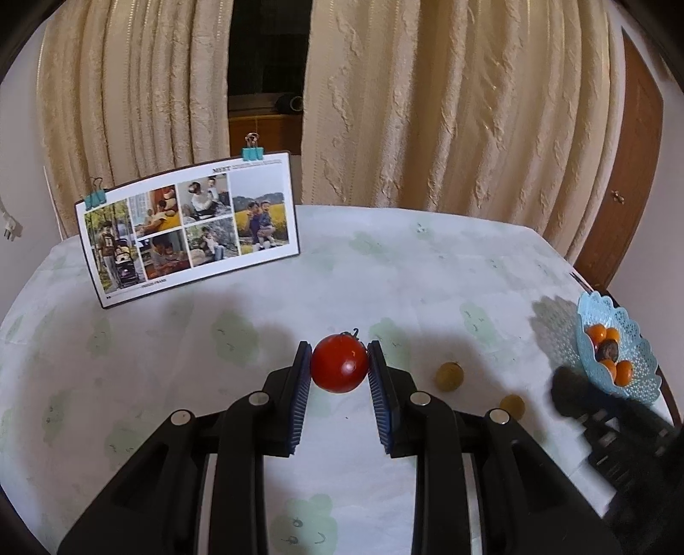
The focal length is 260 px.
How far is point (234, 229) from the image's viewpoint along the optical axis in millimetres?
306

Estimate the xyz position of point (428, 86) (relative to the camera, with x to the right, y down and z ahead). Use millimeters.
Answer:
(222, -487, 491)

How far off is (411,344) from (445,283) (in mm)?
124

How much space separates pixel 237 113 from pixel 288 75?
20.7 cm

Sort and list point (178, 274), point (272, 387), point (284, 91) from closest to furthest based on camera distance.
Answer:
1. point (272, 387)
2. point (178, 274)
3. point (284, 91)

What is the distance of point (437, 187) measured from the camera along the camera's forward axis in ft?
1.993

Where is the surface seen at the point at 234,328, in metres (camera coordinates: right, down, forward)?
(-0.107, 0.048, 0.253)

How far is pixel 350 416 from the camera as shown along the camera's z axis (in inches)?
7.61

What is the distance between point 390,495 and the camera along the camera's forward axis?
0.463 feet

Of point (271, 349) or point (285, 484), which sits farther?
point (271, 349)

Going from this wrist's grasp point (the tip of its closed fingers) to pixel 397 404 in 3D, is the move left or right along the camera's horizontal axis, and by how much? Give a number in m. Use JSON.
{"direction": "right", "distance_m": 0.018}

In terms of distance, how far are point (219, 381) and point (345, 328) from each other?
5.37 inches

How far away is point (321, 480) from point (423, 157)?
685mm

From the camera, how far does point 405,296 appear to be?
12.29 inches

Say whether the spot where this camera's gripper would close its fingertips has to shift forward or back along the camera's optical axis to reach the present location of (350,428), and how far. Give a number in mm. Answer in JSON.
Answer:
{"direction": "forward", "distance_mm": 54}

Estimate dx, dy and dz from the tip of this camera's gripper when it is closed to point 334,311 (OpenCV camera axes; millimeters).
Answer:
(-4, -2, 154)

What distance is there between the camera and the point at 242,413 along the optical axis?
67mm

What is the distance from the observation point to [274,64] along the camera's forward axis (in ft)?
1.871

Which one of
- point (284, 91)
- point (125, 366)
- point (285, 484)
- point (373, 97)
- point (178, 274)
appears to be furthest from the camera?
point (284, 91)

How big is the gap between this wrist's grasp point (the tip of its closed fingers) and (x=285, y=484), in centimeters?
11.7

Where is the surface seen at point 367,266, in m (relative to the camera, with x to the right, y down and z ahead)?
(0.039, -0.020, 0.352)

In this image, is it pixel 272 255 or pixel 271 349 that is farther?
pixel 272 255

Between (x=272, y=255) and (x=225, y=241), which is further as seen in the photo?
(x=272, y=255)

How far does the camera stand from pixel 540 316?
299 millimetres

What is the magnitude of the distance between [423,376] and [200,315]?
0.240m

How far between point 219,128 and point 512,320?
670mm

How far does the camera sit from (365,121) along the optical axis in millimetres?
525
